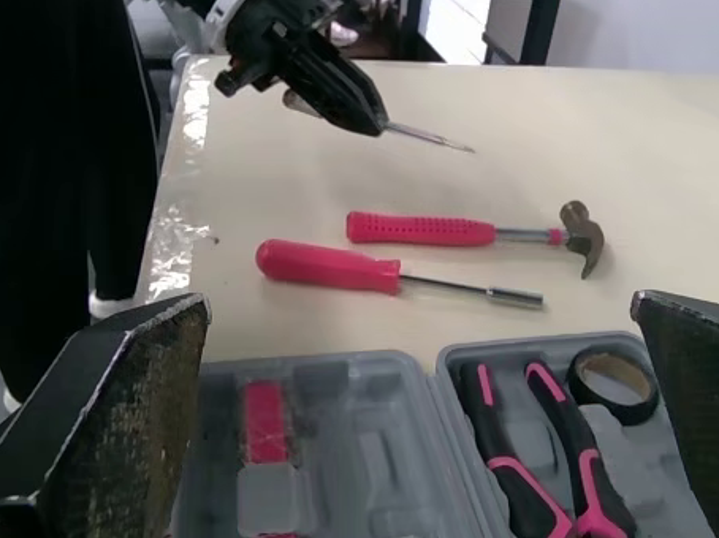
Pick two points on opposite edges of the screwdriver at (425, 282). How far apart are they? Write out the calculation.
Real span ≈ 17.3 cm
Endpoints: (258, 256), (544, 301)
Span in pixels = √((544 - 258)² + (301 - 256)²) = 290 px
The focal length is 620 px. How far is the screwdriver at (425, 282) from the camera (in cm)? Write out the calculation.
Depth = focal length × real span / span in pixels = 620 × 17.3 / 290 = 37.0 cm
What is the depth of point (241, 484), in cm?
24.0
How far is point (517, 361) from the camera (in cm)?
31.5
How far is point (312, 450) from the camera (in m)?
0.262
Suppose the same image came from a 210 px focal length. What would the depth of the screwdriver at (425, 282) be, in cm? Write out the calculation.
Depth = focal length × real span / span in pixels = 210 × 17.3 / 290 = 12.5 cm
